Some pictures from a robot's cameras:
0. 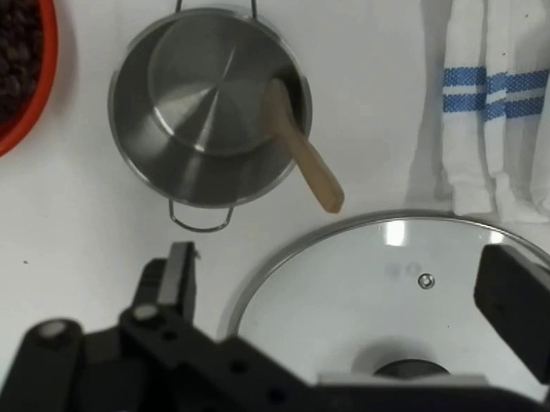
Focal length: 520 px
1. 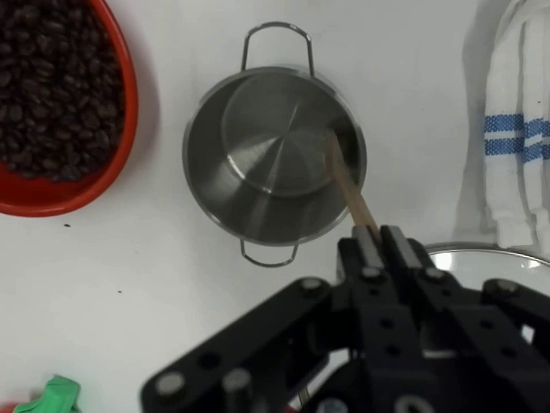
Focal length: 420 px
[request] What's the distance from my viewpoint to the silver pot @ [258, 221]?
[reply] 254mm
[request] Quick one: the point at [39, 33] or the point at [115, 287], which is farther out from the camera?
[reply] the point at [115, 287]
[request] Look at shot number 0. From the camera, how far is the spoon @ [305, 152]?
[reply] 216mm
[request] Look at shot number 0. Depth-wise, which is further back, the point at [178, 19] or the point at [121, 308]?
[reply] the point at [121, 308]
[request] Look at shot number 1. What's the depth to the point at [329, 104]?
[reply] 253mm
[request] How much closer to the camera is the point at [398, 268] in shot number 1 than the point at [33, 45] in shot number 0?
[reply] 131mm
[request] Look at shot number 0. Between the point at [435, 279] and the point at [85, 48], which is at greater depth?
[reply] the point at [435, 279]
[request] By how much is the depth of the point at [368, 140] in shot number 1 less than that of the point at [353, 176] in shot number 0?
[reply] 53mm
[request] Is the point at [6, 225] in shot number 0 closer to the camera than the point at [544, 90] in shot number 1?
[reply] no
